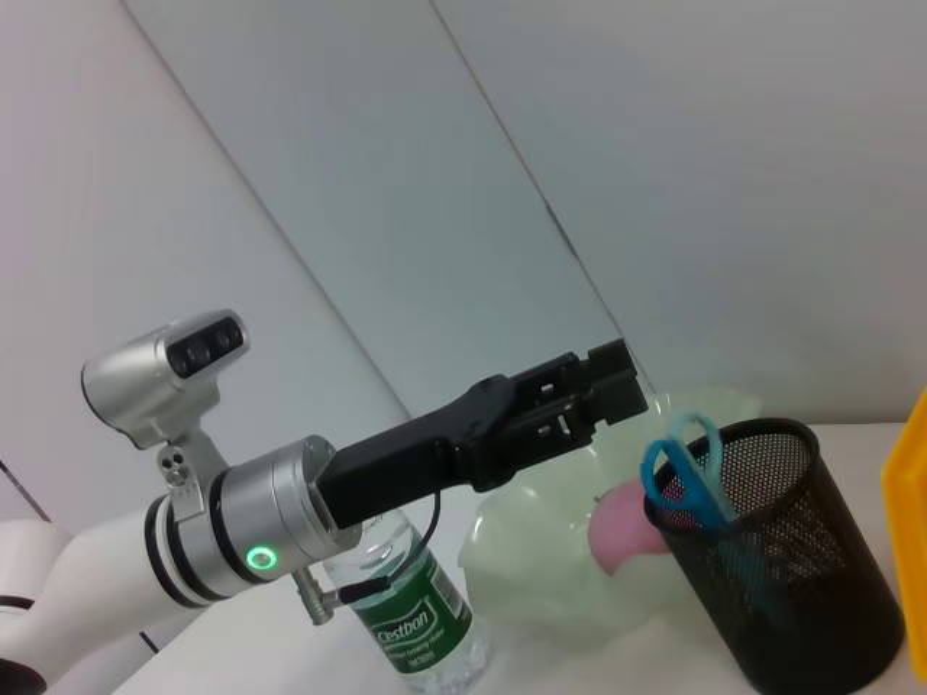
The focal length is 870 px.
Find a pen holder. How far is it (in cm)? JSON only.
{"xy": [804, 581], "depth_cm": 37.3}
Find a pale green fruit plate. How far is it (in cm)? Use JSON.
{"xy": [542, 545], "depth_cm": 60.8}
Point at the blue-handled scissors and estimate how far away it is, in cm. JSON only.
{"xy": [694, 465], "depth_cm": 41.0}
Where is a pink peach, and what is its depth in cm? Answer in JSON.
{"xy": [625, 529], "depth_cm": 51.3}
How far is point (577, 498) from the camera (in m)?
0.631
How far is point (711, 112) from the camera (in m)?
0.521
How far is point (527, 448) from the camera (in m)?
0.413
